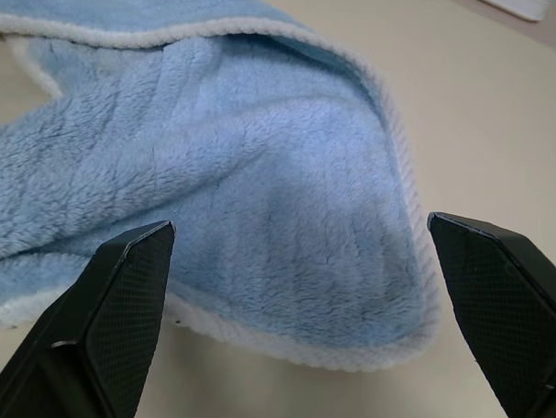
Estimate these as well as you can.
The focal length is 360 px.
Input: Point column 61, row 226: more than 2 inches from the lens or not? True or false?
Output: True
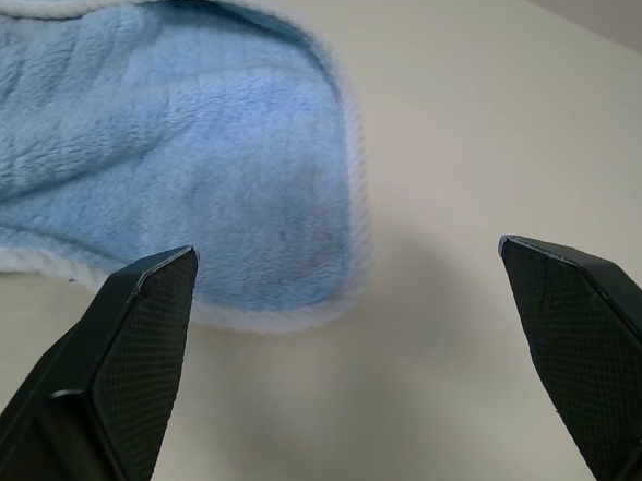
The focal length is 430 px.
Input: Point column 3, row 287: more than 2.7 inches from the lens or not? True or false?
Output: True
